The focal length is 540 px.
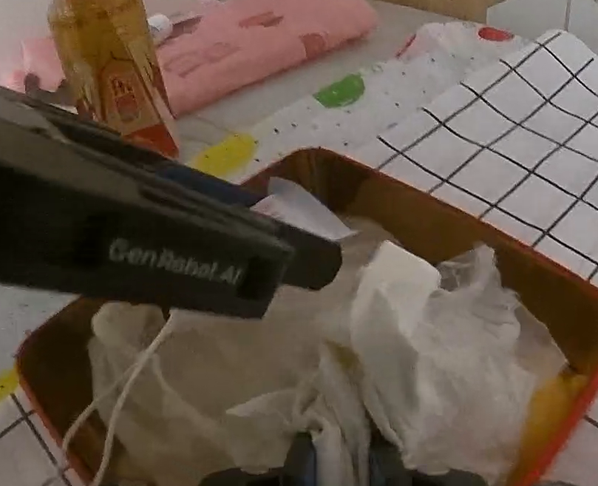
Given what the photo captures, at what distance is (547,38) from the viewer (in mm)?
434

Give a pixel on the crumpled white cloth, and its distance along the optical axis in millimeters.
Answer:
[430, 346], 136 millimeters

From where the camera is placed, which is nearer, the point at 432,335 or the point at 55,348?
the point at 432,335

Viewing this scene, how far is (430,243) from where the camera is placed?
10.04 inches

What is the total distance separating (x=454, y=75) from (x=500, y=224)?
19.9 cm

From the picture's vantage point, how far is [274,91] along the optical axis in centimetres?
46.7

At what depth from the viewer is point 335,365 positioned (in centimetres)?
13.7

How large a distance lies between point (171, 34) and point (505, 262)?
0.520 m

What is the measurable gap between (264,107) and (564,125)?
23.9 cm

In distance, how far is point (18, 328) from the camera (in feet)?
0.986

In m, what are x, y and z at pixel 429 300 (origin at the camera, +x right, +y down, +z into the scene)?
(0.035, 0.015, 0.147)

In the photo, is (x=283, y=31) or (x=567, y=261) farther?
(x=283, y=31)

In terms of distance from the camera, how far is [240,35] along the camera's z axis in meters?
0.540

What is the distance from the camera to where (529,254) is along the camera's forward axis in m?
0.212

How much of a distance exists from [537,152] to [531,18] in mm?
406

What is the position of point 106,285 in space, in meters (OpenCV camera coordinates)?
(-0.035, 0.007, 0.097)

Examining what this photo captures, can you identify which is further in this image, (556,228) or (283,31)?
(283,31)

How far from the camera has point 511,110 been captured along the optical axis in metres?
0.399
